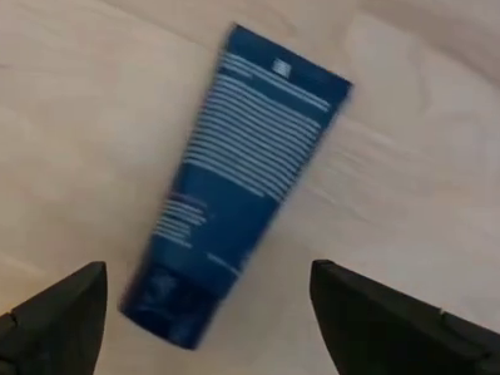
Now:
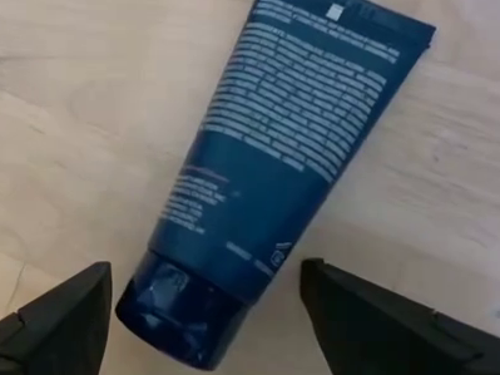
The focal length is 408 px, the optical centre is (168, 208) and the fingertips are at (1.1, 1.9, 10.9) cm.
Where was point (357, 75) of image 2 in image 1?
[299, 121]
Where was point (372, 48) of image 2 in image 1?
[310, 99]
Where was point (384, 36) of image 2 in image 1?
[318, 90]
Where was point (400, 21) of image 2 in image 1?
[329, 78]
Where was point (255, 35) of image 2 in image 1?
[224, 87]
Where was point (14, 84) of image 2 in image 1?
out of view
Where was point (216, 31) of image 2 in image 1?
[179, 67]
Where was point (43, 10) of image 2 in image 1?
[24, 26]
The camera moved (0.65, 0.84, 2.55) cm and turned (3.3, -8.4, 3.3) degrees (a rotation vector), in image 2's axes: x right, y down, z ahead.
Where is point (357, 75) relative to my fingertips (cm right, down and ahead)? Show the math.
Match in image 1: (299, 121)
Lens distortion: small
Corrected for the turn = (299, 121) rotated by (-3.3, 8.4, -3.3) degrees = (362, 131)
Parallax in y = 131 − 75 = 56 px
Pixels from centre = 131 − 208 = -77 px
Depth = (focal length × move down − pixels from centre × move ahead) / parallax = (408 × 0.84 − (-77) × 2.55) / 56 = (342.72 − (-196.35)) / 56 = 539.07 / 56 = 9.6 cm
Right of the camera = (x − centre x) × depth / focal length = (357 − 168) × 9.6 / 408 = 4.4 cm
Down from the camera = (y − centre y) × depth / focal length = (75 − 208) × 9.6 / 408 = -3.1 cm
Offset = (right, down, depth) − fingertips = (4.4, -3.1, 9.6) − (1.1, 1.9, 10.9) = (3.3, -5.0, -1.3) cm
Is that point where the fingertips would close? no
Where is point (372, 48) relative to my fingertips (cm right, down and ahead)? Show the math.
Match in image 1: (310, 99)
Lens distortion: small
Corrected for the turn = (310, 99) rotated by (-3.3, 8.4, -3.3) degrees = (372, 108)
Parallax in y = 108 − 48 = 60 px
Pixels from centre = 108 − 208 = -100 px
Depth = (focal length × move down − pixels from centre × move ahead) / parallax = (408 × 0.84 − (-100) × 2.55) / 60 = (342.72 − (-255)) / 60 = 597.72 / 60 = 10.0 cm
Right of the camera = (x − centre x) × depth / focal length = (372 − 168) × 10.0 / 408 = 5.0 cm
Down from the camera = (y − centre y) × depth / focal length = (48 − 208) × 10.0 / 408 = -3.9 cm
Offset = (right, down, depth) − fingertips = (5.0, -3.9, 10.0) − (1.1, 1.9, 10.9) = (3.9, -5.8, -0.9) cm
Is that point where the fingertips would close? no
